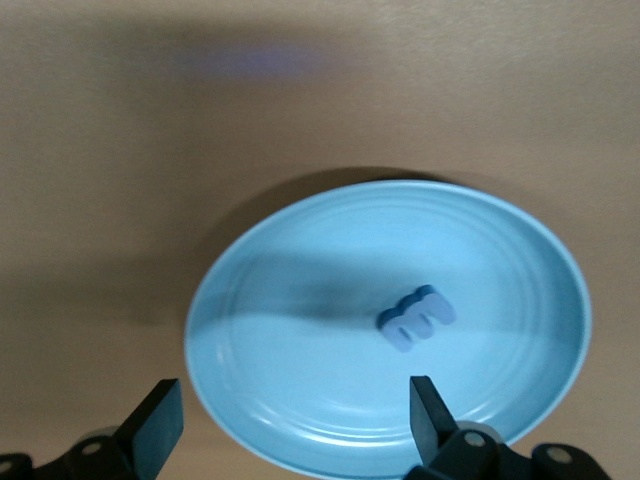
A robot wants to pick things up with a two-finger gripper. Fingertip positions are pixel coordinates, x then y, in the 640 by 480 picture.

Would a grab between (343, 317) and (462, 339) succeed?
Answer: Yes

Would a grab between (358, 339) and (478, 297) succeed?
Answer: Yes

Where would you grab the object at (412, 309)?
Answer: [[369, 358], [465, 270]]

